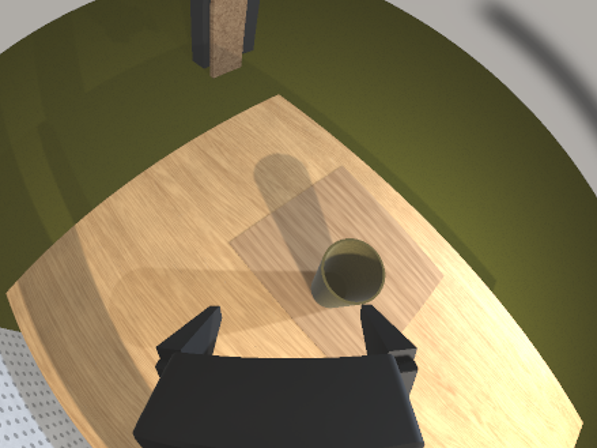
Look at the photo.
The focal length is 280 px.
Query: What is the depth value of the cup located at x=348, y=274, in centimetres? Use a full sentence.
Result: The distance from the camera to the cup located at x=348, y=274 is 36.7 centimetres.
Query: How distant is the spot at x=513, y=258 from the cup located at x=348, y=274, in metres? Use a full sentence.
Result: The distance of the cup located at x=348, y=274 from the spot at x=513, y=258 is about 1.787 metres.
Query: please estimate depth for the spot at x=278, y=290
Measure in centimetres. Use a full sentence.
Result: In camera coordinates, the spot at x=278, y=290 has a depth of 36.3 centimetres.
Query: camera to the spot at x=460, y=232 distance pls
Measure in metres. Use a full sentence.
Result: From where the picture was taken, the spot at x=460, y=232 is about 1.459 metres away.
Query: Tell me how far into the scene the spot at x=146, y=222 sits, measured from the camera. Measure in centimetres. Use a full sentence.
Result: The spot at x=146, y=222 has a depth from the camera of 36.6 centimetres.
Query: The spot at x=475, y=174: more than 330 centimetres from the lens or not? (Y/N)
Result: N
